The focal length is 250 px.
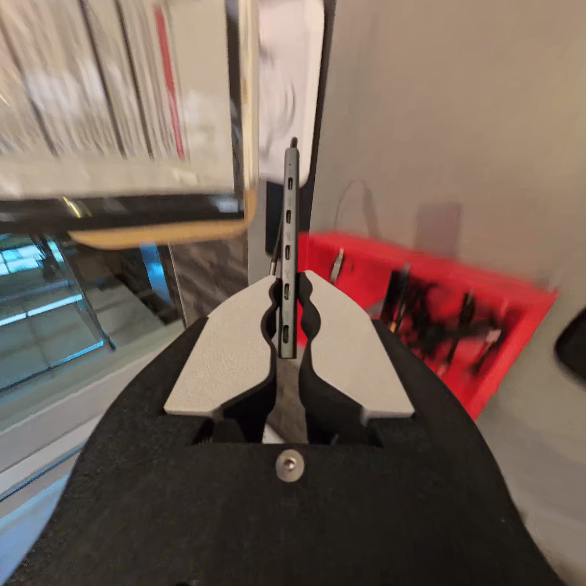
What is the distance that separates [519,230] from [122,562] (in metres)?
0.39

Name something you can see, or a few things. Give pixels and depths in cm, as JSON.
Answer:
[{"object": "slim grey USB-C hub", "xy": [291, 228], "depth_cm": 13.1}, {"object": "red bin", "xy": [520, 336], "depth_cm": 27.2}]

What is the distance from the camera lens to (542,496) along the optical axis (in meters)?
0.37

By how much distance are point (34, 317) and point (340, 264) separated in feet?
18.20

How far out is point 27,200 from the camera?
24.4cm

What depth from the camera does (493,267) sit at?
0.31 meters

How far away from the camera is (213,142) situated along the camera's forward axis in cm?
29.5

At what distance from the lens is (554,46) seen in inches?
8.56

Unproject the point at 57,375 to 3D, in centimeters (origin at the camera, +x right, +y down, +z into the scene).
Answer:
(-303.8, 106.1, 317.2)

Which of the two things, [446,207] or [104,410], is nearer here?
[446,207]

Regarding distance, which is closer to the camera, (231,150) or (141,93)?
(141,93)

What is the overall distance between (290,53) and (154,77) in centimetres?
22.8

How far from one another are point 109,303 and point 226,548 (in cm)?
517.2

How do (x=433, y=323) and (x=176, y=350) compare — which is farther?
(x=433, y=323)

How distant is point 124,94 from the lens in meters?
0.24

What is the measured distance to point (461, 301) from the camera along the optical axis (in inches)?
13.45

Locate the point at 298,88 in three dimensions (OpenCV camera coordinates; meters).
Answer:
(0.008, -0.312, 0.376)

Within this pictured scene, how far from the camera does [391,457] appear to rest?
0.05 metres
